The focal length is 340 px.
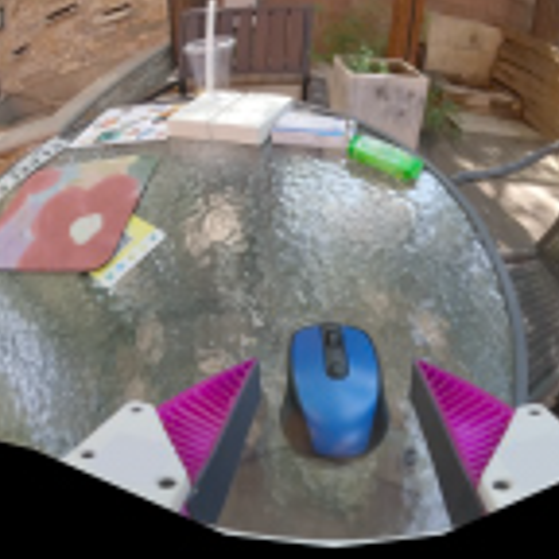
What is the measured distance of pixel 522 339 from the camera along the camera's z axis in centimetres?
22.0

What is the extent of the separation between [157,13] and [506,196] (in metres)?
3.174

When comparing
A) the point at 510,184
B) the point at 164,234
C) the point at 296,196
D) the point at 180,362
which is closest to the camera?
the point at 180,362

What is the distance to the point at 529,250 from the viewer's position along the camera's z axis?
736mm

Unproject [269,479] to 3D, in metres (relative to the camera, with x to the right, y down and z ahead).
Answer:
(-0.010, 0.119, 0.175)

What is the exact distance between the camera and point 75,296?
0.265 meters

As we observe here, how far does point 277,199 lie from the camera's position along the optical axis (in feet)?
1.117

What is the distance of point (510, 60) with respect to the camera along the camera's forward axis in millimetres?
2153

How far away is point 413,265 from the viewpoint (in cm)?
27.7

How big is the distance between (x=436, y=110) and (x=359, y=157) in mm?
2375

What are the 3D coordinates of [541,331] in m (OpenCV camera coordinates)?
(0.577, 0.140, 0.591)

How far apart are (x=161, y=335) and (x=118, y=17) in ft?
11.221

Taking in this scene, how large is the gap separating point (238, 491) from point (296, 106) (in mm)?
491

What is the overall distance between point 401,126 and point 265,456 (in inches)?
68.61

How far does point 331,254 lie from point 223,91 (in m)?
0.383

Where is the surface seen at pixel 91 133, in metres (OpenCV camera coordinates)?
(-0.345, -0.238, 0.490)

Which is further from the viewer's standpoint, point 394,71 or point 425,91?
point 394,71

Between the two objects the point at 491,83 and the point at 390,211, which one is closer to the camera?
the point at 390,211

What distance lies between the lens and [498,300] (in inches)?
9.74

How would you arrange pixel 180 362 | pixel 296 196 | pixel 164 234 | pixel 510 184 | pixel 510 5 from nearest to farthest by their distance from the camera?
pixel 180 362, pixel 164 234, pixel 296 196, pixel 510 184, pixel 510 5

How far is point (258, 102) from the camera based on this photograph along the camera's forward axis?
45.4cm

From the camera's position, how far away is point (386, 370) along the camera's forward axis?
21.8 centimetres

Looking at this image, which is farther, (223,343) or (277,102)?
(277,102)
